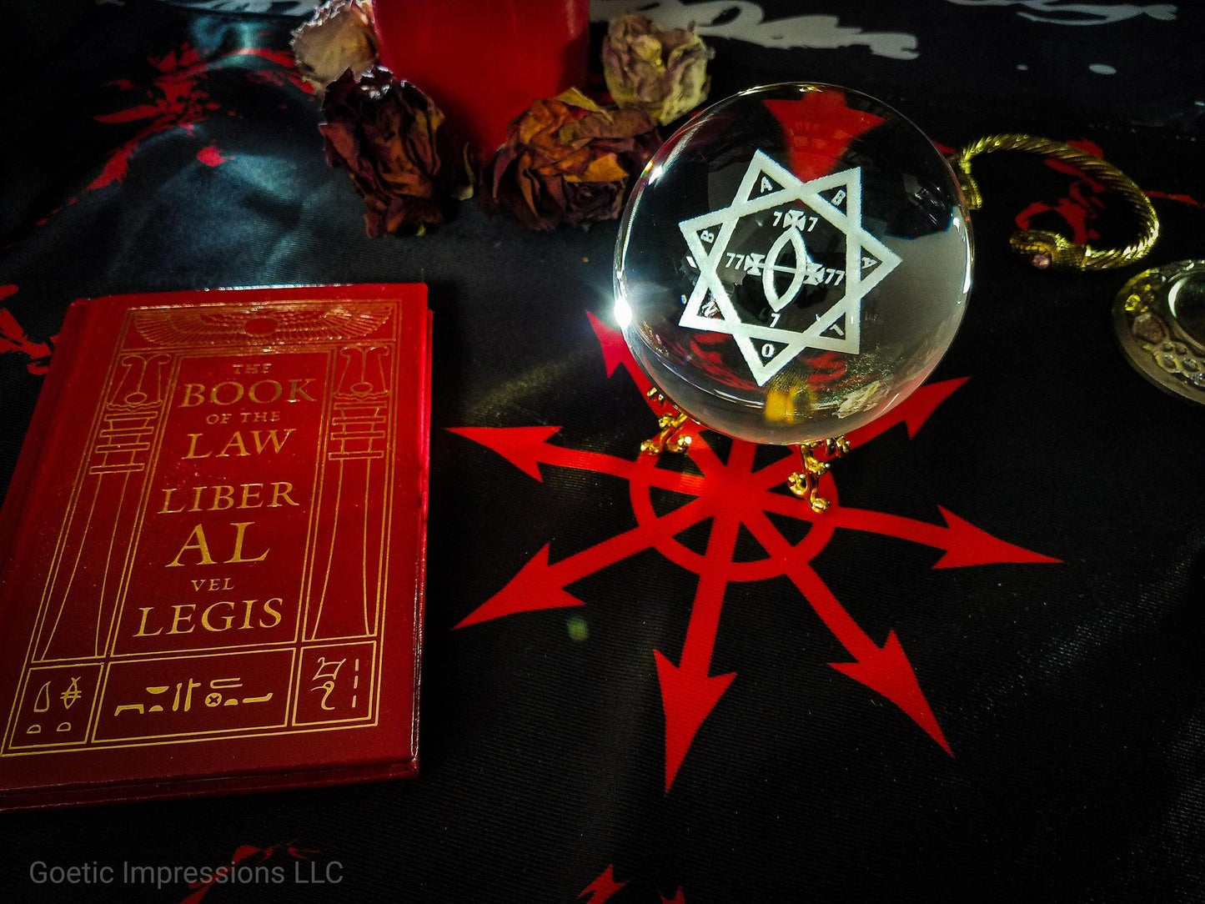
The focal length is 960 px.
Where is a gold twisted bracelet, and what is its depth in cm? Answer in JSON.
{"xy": [1056, 243], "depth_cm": 32.4}
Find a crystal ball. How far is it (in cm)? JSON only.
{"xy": [792, 263], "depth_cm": 24.8}
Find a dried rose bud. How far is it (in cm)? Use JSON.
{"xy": [568, 162], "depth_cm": 31.0}
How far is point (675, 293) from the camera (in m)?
0.253
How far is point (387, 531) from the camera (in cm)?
26.4
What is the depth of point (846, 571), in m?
0.273
